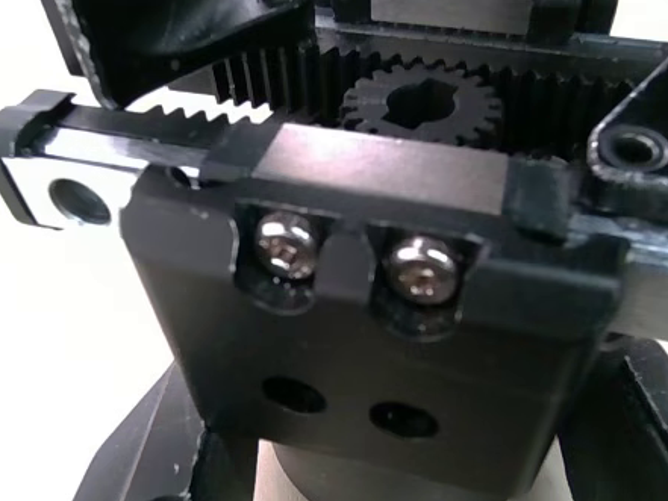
The surface at x=599, y=96 — depth, in centimeters? -> It's 6.4cm away.
Now determine: the surface at x=368, y=71 or the surface at x=35, y=353, which is farther from the camera? -> The surface at x=35, y=353 sits farther back.
how far the surface at x=35, y=353 from the surface at x=600, y=100
Answer in centimeters. -> Roughly 10.0cm in a straight line.
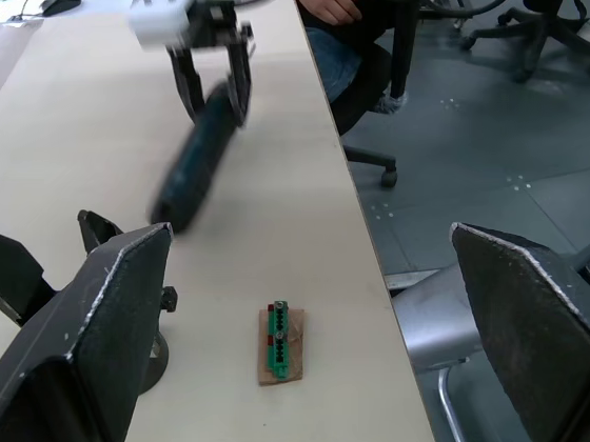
The surface at x=296, y=157 — depth, in centimeters? -> It's 37.0cm away.
Now determine: the surface at x=205, y=188 or the surface at x=320, y=297, which is farther from the camera? -> The surface at x=205, y=188 sits farther back.
how far the surface at x=119, y=267 from the surface at x=320, y=297
Answer in centimeters. -> Roughly 21.9cm in a straight line.
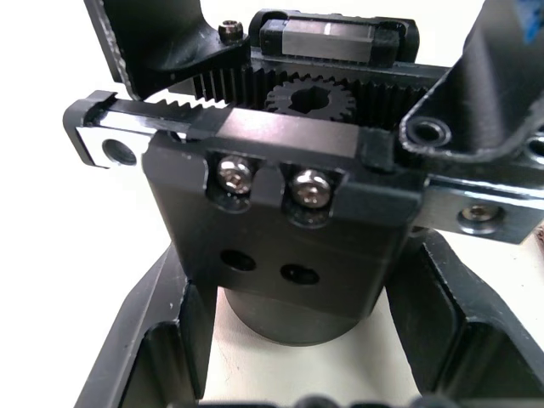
The surface at x=313, y=277 — depth, in centimeters? -> It's 5.5cm away.
Now determine: the surface at x=110, y=237 or the surface at x=495, y=351, which is farther from the camera? -> The surface at x=110, y=237 sits farther back.
how far the surface at x=271, y=20 from the surface at x=110, y=237
Answer in centimeters. -> Roughly 8.2cm in a straight line.
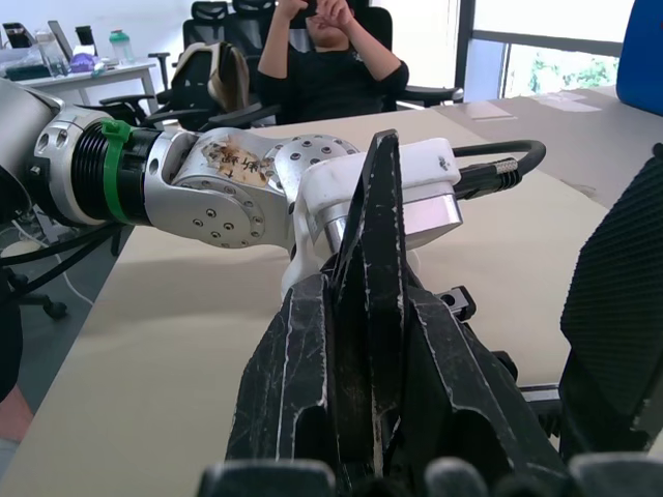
The surface at x=138, y=167 — depth, in centimeters? -> It's 20.5cm away.
Now determine: the surface at x=388, y=403 or the surface at x=244, y=139, which is farther from the camera? -> The surface at x=244, y=139 sits farther back.
how far the surface at x=442, y=339 from the surface at x=320, y=364
Answer in centimeters. -> Roughly 2.1cm in a straight line.
